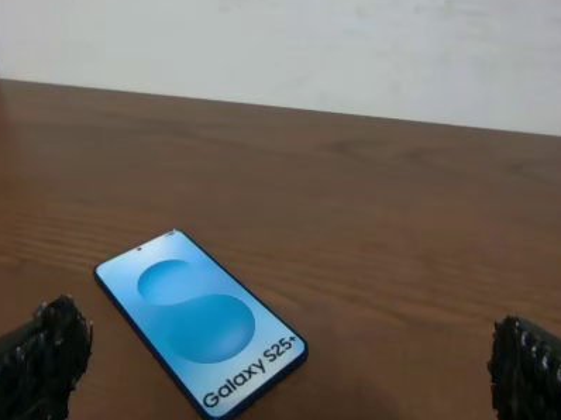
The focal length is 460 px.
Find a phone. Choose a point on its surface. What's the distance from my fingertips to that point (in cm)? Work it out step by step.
Where the fingertips would meet: at (285, 340), depth ≈ 9.5 cm
Phone: at (224, 347), depth ≈ 27.8 cm
Forward = object depth − fingertip depth = 27.8 − 9.5 = 18.3 cm
Right of the fingertips ≈ -3.9 cm
Down from the fingertips ≈ 6.9 cm
Total distance = √(forward² + right² + down²) = √(18.3² + (-3.9)² + 6.9²) = 19.9 cm
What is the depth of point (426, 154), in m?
0.513
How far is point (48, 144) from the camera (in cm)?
50.1
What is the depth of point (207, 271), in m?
0.334
